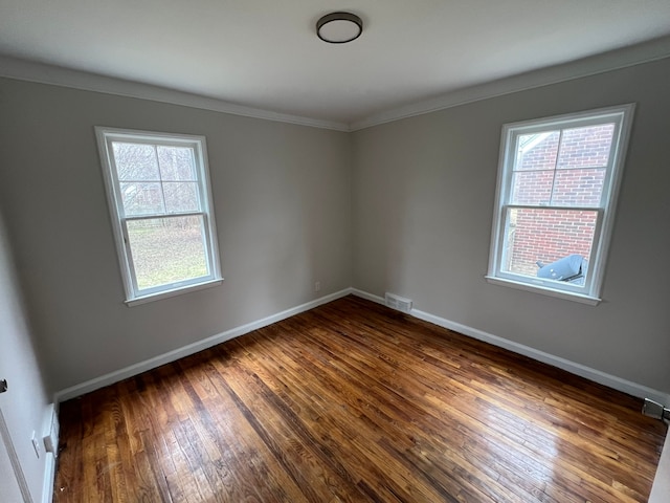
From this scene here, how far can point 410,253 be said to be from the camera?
3.42 m

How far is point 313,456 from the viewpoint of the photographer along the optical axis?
1705 millimetres

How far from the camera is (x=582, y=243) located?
226 centimetres

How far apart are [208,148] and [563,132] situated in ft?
10.1

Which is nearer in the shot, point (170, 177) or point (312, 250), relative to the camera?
point (170, 177)

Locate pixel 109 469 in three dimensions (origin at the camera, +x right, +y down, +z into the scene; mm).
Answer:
(-1325, 1282, 1646)

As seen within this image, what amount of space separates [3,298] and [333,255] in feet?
10.1

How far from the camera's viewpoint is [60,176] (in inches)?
79.1

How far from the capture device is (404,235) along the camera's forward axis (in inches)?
136

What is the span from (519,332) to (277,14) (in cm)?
311

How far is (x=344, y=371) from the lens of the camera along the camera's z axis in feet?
8.27

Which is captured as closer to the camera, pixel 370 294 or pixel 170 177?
pixel 170 177

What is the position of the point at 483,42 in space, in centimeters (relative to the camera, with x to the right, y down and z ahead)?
(93, -131, 176)

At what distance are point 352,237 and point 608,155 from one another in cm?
280

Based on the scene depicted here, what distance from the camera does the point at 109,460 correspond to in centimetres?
171

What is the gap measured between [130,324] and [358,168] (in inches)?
122

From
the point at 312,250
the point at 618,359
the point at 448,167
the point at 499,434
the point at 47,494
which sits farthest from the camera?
the point at 312,250

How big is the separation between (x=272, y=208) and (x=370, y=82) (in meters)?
1.63

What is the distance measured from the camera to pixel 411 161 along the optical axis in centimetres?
321

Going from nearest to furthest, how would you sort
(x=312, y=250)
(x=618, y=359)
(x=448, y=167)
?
(x=618, y=359) → (x=448, y=167) → (x=312, y=250)

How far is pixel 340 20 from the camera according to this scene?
1.46 metres

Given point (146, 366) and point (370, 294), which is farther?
point (370, 294)

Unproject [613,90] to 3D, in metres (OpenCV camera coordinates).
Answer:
(1.96, -1.13, 1.97)
